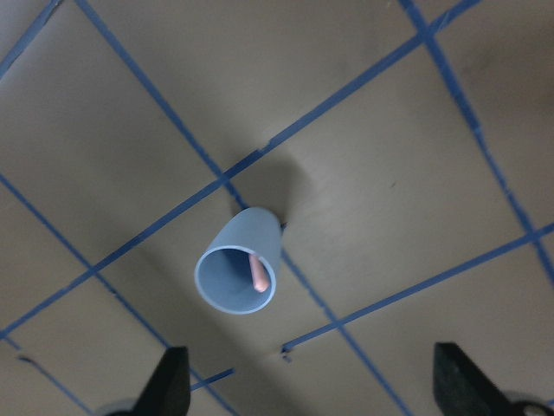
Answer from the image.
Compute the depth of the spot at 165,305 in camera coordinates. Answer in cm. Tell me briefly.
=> Looking through the camera, the spot at 165,305 is about 55.5 centimeters away.
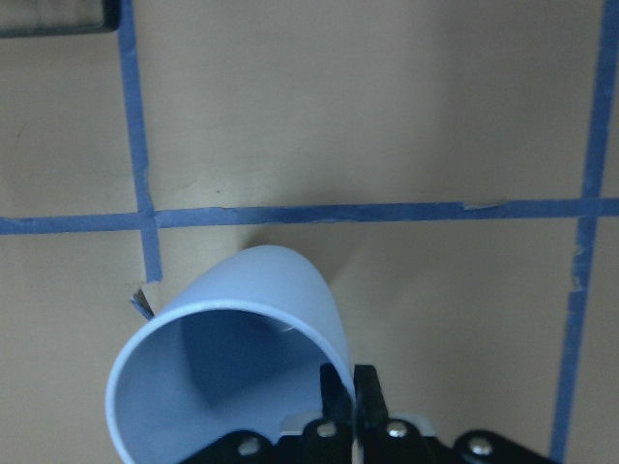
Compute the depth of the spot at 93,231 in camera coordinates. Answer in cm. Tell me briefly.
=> Looking through the camera, the spot at 93,231 is about 26.0 centimeters away.
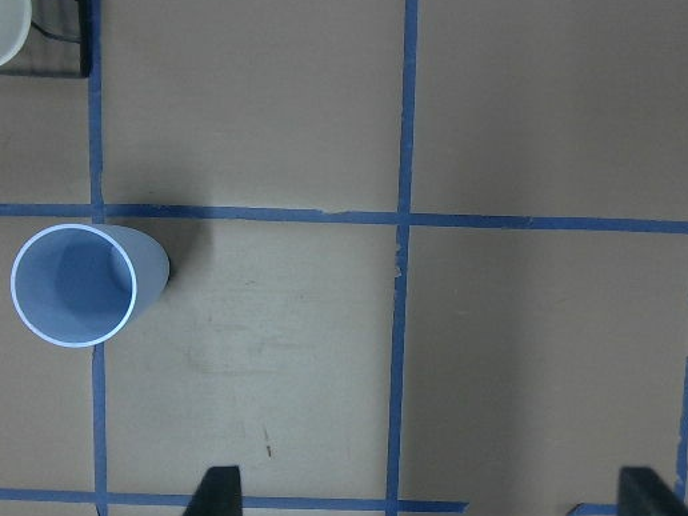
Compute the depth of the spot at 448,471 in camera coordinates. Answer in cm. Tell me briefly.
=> Looking through the camera, the spot at 448,471 is about 50.6 centimeters away.
